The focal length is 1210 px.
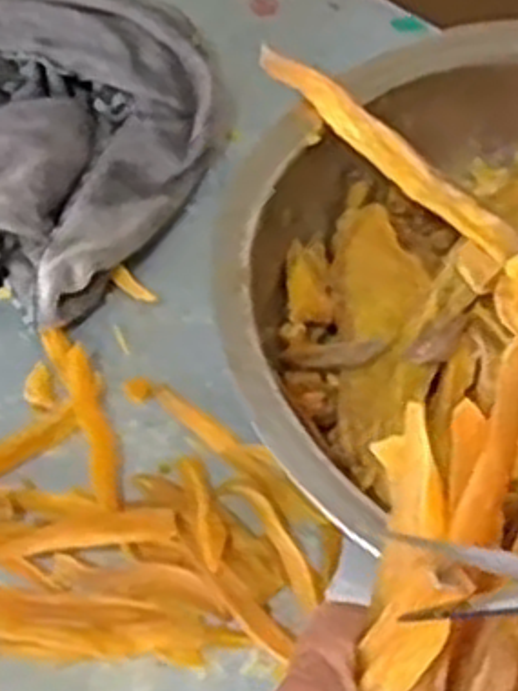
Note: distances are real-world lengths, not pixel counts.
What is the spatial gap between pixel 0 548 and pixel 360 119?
233mm

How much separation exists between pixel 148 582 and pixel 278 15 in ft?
1.138

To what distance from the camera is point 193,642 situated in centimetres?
45.9

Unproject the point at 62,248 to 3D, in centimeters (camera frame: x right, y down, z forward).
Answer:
(-8.8, -4.4, 53.8)

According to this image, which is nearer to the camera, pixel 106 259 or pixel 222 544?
pixel 222 544

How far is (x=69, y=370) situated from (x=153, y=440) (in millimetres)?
48

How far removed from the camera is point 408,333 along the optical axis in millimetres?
495

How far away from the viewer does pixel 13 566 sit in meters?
0.471

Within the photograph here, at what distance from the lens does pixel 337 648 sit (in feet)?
1.107

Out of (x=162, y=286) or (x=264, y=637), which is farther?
(x=162, y=286)

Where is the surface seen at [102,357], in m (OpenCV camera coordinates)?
(-0.071, 0.005, 0.540)

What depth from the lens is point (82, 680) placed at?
0.460 m

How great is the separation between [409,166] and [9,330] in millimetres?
191

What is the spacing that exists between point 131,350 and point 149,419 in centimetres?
3.6

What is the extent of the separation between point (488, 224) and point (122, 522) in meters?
0.192

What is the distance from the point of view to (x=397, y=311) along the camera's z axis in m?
0.514

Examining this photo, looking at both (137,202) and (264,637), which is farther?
(137,202)

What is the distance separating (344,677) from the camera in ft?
1.080

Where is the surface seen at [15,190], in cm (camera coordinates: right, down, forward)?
(-11.0, -7.0, 54.2)

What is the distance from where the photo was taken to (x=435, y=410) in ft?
1.577

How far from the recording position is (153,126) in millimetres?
576
